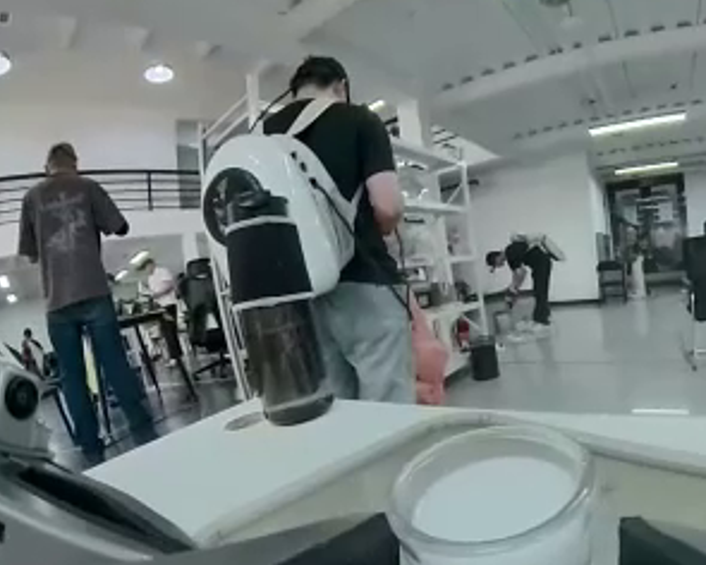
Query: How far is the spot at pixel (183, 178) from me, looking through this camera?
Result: 863 centimeters
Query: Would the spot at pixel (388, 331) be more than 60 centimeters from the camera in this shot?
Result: Yes
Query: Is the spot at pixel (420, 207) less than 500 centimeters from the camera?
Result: Yes
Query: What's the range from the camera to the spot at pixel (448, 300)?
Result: 330 centimeters
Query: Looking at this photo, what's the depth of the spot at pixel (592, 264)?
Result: 447 centimeters
